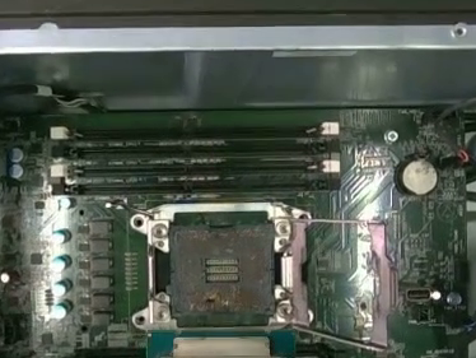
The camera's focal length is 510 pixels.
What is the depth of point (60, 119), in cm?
28.9
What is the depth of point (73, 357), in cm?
28.3
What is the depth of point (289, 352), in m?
0.153
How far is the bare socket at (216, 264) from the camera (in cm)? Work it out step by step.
Physical size ≈ 8.7 cm
Edges: (148, 266), (302, 262)
Size in pixels = √((302 - 148)² + (266 - 262)²) = 154 px
Distance = focal length · physical size / size in pixels = 510 · 8.7 / 154 = 28.8 cm
